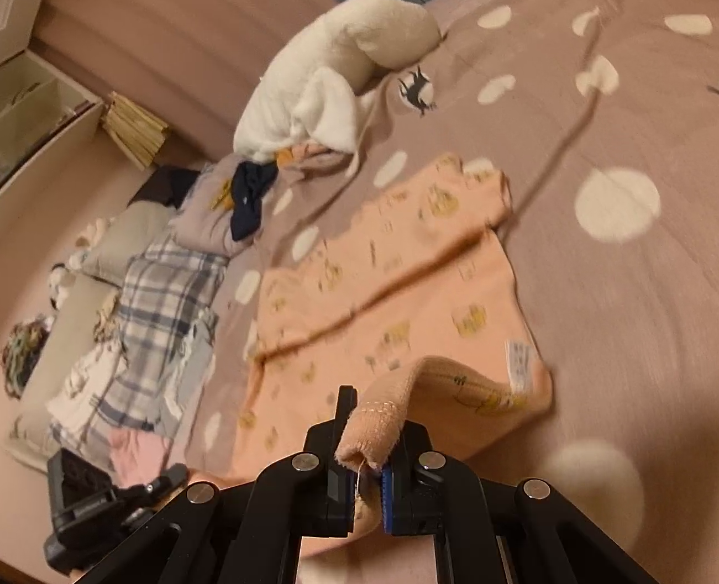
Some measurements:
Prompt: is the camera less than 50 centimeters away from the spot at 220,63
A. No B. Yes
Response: A

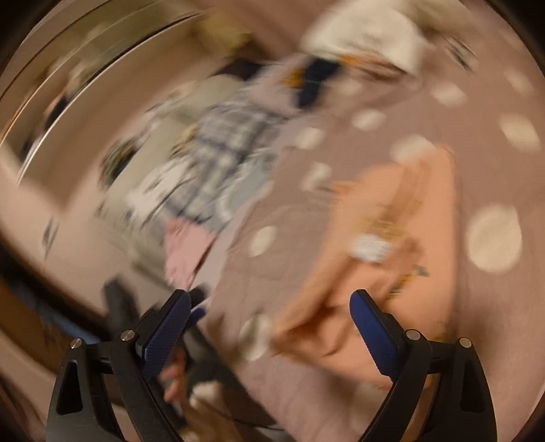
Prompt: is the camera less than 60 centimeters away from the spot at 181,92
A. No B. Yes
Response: A

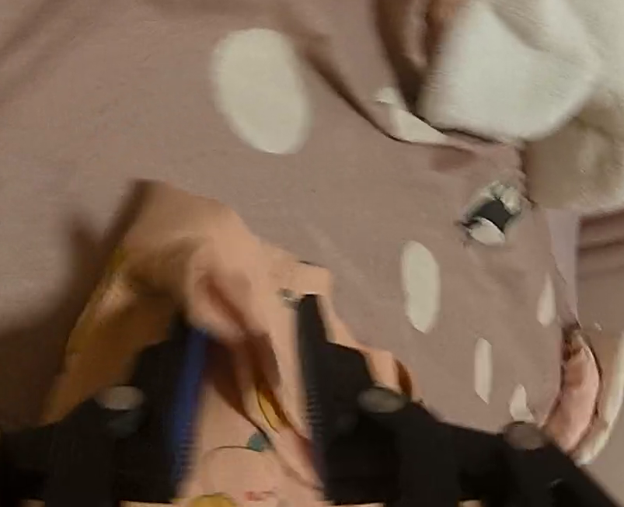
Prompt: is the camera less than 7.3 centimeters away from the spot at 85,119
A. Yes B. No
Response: B

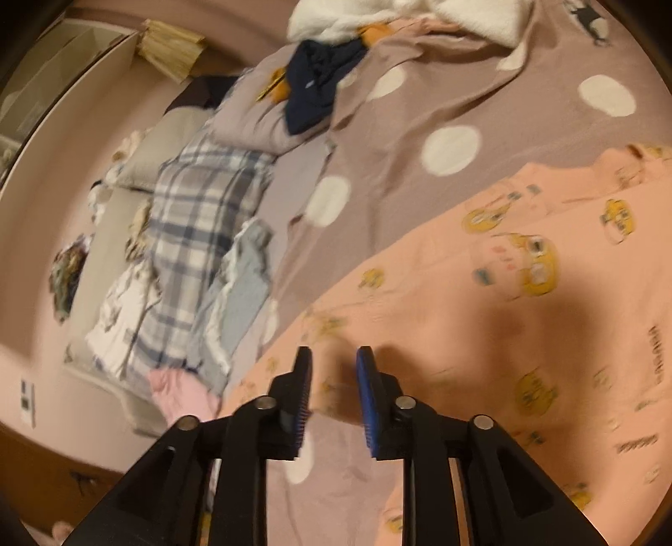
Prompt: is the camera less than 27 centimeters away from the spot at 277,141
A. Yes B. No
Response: B

